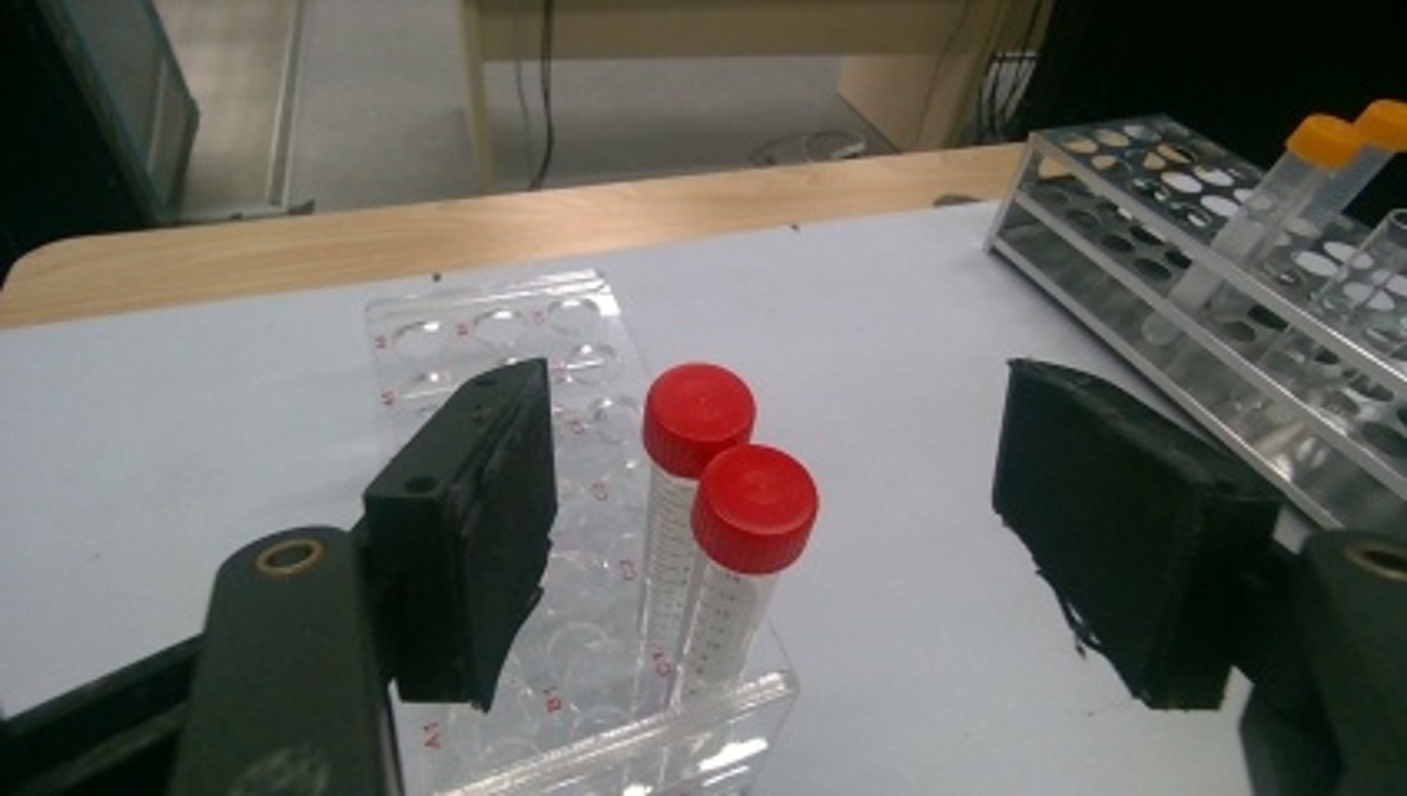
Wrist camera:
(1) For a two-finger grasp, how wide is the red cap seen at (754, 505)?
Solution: Best guess: 0.8 inches.
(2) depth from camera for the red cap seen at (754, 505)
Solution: It's roughly 4.8 inches from the lens.
